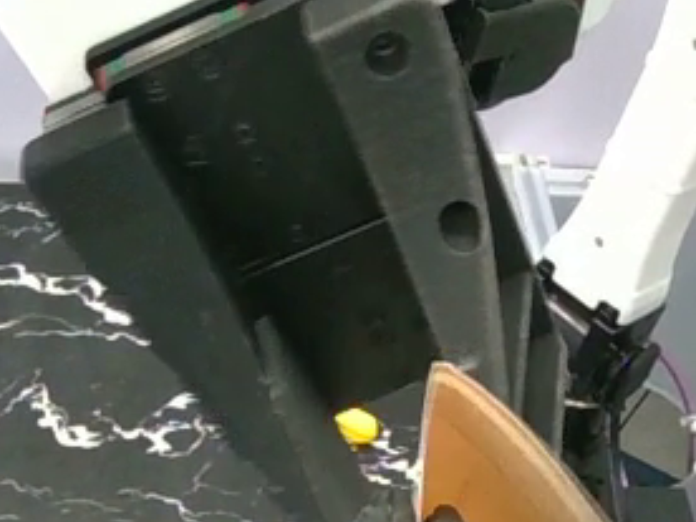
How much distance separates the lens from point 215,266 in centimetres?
19.5

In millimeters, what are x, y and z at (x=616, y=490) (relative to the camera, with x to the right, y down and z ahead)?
(175, 149, 686)

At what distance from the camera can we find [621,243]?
595mm

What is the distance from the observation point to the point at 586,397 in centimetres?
65.2

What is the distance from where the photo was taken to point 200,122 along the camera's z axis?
0.634ft

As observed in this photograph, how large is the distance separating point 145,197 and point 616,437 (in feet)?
1.840

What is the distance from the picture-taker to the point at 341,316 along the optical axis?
0.693 feet

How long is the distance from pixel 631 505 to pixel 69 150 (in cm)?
58.8

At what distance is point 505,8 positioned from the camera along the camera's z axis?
30.7 cm

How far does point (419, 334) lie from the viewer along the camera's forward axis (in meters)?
0.214

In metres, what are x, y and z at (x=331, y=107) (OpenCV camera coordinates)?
(-0.002, -0.026, 0.192)

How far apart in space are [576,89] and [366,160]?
0.746 metres

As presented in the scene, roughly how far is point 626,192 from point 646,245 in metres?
0.031

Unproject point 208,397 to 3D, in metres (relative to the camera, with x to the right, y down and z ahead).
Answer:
(-0.025, 0.025, 0.200)

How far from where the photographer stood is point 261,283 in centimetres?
20.4

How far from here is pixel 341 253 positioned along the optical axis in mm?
205

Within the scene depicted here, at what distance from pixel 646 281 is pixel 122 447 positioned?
341mm
